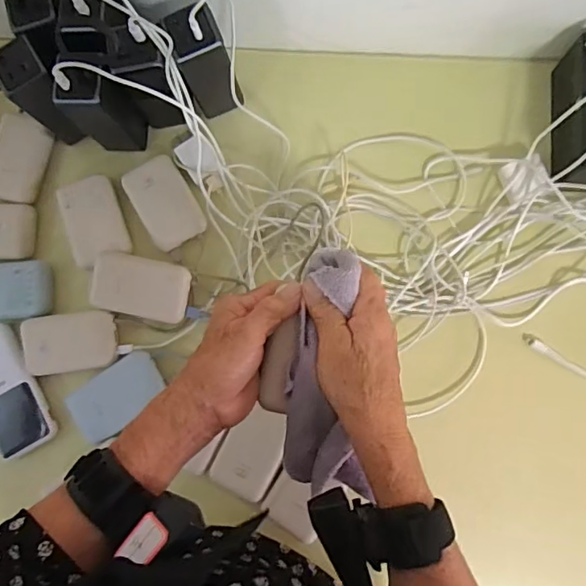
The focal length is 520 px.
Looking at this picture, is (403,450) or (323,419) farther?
(323,419)

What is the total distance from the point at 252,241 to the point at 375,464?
0.964ft

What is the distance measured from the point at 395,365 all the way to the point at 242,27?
1.269 feet

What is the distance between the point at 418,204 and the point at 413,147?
6.7 cm

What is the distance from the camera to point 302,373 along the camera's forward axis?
0.395 meters

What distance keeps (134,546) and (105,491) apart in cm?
3.9

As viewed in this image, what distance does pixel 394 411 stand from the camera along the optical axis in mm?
361

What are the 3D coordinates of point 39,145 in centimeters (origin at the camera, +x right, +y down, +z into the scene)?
(-29.9, -17.4, 60.4)

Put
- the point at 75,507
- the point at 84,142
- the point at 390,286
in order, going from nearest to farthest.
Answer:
the point at 75,507, the point at 390,286, the point at 84,142

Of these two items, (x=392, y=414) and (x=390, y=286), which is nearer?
(x=392, y=414)

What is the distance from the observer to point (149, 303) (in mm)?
550

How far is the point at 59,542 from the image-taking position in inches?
12.94

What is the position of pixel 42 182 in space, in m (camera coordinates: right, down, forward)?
(-0.299, -0.132, 0.613)

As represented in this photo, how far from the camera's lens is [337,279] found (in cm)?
38.4

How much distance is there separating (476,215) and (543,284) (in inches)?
4.01

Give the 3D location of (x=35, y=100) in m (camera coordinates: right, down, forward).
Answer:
(-0.260, -0.195, 0.518)

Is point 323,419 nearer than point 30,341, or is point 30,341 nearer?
point 323,419

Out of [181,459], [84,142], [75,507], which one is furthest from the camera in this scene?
[84,142]

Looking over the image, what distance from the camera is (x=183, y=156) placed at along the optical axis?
0.587 metres

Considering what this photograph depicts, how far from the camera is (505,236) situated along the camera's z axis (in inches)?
22.40

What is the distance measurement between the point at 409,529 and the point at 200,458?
26.5cm

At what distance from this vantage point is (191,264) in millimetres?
580

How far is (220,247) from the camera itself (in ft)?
1.910
